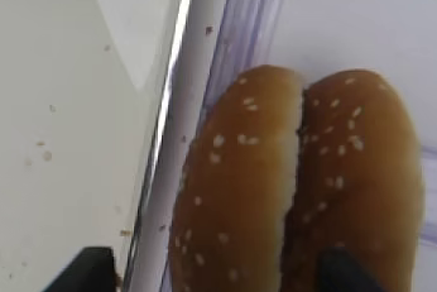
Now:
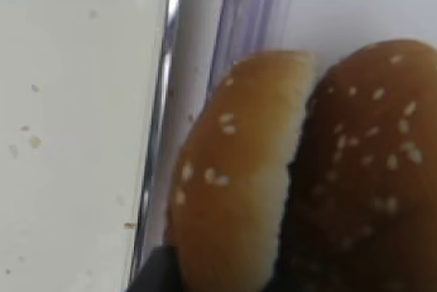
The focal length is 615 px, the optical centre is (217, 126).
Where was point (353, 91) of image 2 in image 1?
[316, 103]
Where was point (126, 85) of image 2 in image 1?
[130, 109]
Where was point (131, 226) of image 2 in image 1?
[128, 234]
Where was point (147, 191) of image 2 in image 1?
[142, 203]
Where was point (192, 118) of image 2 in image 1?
[185, 139]
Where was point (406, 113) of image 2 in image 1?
[353, 115]
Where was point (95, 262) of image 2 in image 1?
hidden
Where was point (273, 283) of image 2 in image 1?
on the gripper
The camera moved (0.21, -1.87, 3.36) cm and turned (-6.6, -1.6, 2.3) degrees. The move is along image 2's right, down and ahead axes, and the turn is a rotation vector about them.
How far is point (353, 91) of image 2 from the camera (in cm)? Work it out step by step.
Same point in image 1: (316, 103)
Lens distortion: small
Without the rotation = (316, 103) rotated by (6.6, 1.6, -2.3) degrees = (332, 27)
Parallax in y = 27 - 91 = -64 px
Pixels from centre = 27 - 126 = -99 px
Depth = (focal length * move down - pixels from centre * move ahead) / parallax = (615 * (-1.87) - (-99) * 3.36) / (-64) = (-1150.05 - (-332.64)) / (-64) = -817.41 / (-64) = 12.8 cm
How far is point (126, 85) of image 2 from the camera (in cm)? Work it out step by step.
Same point in image 1: (130, 109)
Lens distortion: small
Without the rotation = (130, 109) rotated by (6.6, 1.6, -2.3) degrees = (145, 41)
Parallax in y = 41 - 85 = -44 px
Pixels from centre = 41 - 126 = -85 px
Depth = (focal length * move down - pixels from centre * move ahead) / parallax = (615 * (-1.87) - (-85) * 3.36) / (-44) = (-1150.05 - (-285.6)) / (-44) = -864.45 / (-44) = 19.6 cm
